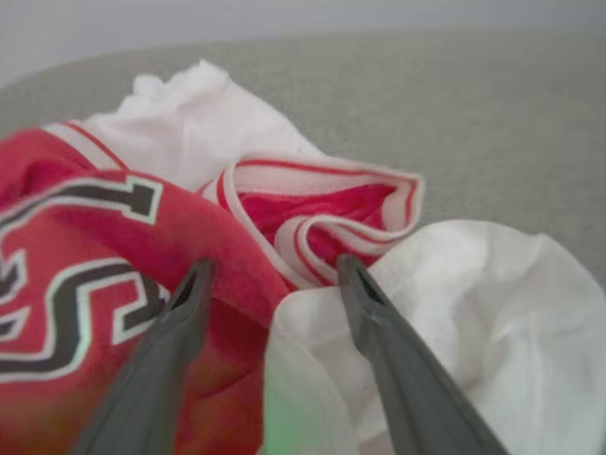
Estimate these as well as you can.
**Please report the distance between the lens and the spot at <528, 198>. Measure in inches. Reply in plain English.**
From the viewpoint of this photo, the spot at <528, 198> is 8.3 inches away.

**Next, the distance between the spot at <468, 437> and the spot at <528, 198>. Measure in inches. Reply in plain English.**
The real-world distance between the spot at <468, 437> and the spot at <528, 198> is approximately 8.0 inches.

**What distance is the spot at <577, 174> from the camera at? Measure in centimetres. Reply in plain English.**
From the viewpoint of this photo, the spot at <577, 174> is 22.2 centimetres away.

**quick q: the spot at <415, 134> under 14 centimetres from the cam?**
No.

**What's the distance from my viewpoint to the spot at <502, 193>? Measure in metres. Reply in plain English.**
The spot at <502, 193> lies at roughly 0.213 metres from the camera.

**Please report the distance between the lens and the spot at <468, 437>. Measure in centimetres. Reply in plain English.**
The spot at <468, 437> has a depth from the camera of 5.6 centimetres.

